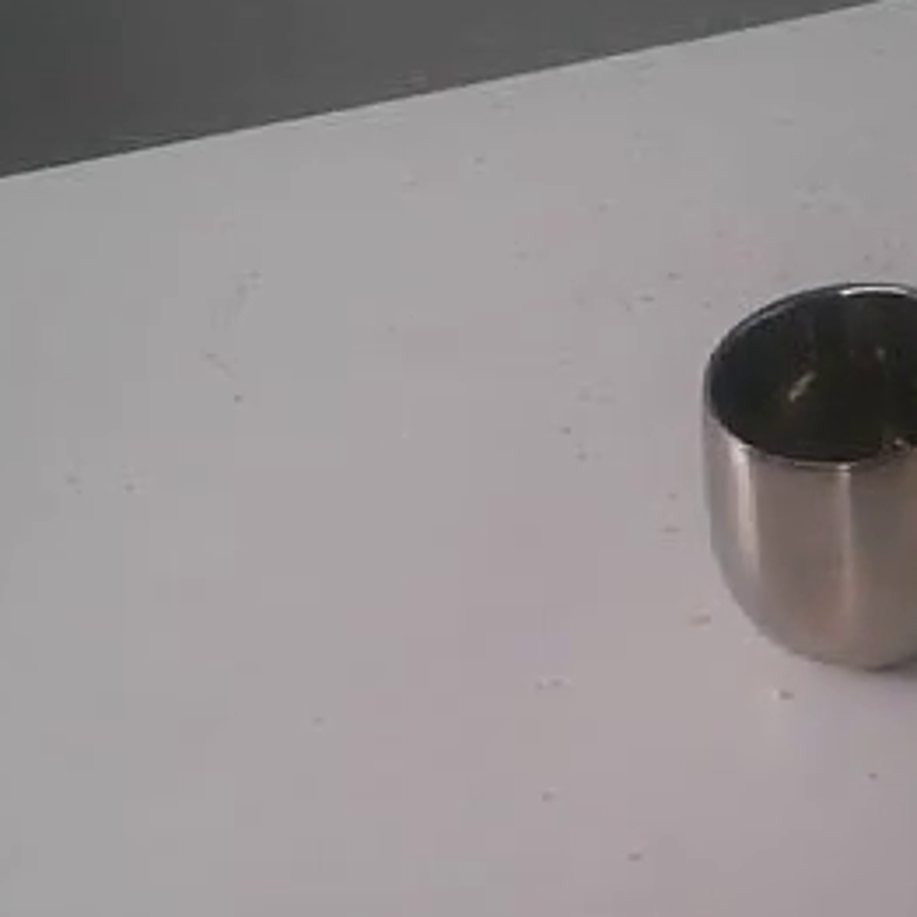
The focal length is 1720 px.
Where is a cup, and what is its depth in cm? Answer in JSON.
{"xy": [824, 484], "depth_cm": 38.1}
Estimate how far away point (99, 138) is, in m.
1.06
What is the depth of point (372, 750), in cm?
44.8
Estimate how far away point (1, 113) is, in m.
1.06
